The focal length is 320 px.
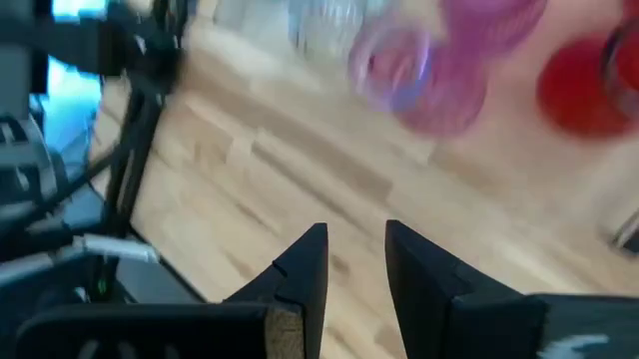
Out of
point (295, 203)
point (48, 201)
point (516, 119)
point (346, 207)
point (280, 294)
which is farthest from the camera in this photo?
point (48, 201)

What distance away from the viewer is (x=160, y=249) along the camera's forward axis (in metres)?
0.679

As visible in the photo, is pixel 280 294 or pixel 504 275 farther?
pixel 504 275

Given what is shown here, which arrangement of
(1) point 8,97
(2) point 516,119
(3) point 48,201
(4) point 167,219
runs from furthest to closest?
(1) point 8,97 > (4) point 167,219 > (3) point 48,201 > (2) point 516,119

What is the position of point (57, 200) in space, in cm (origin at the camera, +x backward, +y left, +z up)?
(-55.3, 46.3, -3.7)

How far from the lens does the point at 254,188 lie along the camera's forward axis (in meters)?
0.541

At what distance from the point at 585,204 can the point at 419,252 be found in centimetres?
36.2

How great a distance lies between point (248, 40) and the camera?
50.7cm

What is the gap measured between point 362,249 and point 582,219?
25.9cm

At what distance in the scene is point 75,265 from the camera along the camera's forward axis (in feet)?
2.623

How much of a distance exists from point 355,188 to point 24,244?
578 mm

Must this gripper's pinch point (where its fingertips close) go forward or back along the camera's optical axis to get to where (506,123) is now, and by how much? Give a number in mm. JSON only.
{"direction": "forward", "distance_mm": 253}

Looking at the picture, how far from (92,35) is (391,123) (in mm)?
438

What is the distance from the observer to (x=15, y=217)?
0.523m

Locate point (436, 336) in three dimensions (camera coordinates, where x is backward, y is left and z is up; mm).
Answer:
(-67, -23, -33)

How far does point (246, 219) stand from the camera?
558 millimetres

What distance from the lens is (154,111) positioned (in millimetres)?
606

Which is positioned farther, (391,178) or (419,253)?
(391,178)

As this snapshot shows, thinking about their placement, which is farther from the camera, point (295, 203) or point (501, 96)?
point (295, 203)

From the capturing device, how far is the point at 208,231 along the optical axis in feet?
1.983

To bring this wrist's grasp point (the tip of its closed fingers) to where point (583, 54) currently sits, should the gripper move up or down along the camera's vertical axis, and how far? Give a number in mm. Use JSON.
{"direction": "up", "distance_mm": 88}

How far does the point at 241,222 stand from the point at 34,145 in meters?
1.516

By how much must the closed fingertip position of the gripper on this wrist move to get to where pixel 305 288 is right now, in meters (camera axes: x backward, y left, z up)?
(0.046, 0.014, -0.003)

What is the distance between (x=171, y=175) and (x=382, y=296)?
45.5 centimetres

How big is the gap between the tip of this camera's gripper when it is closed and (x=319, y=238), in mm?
23

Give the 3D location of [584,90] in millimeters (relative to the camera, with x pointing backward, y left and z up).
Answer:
(-174, -141, 49)

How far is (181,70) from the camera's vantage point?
580mm
